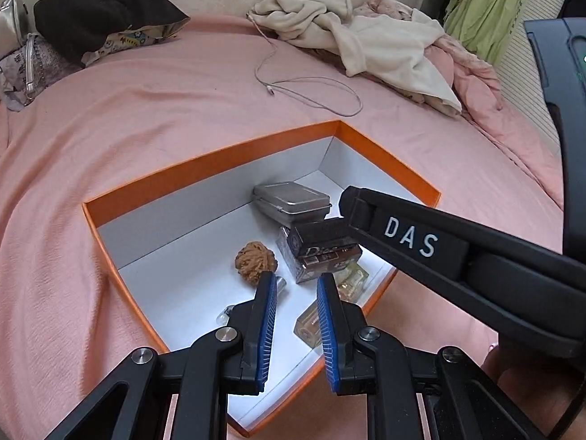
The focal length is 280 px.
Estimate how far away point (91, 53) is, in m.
0.302
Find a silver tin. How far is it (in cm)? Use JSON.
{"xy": [292, 200], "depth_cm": 19.2}
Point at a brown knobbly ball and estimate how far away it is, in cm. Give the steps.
Pixel: (256, 261)
Endpoints: (239, 274), (270, 250)
Span in the image = √((270 − 239)² + (274 − 250)²) = 39 px
Real span ≈ 2.6 cm
Depth = focal length × real span / span in the image = 280 × 2.6 / 39 = 18.7 cm
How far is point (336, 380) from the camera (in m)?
0.059
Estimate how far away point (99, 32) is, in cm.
28.9
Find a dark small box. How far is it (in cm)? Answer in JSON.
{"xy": [319, 234], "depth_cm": 18.1}
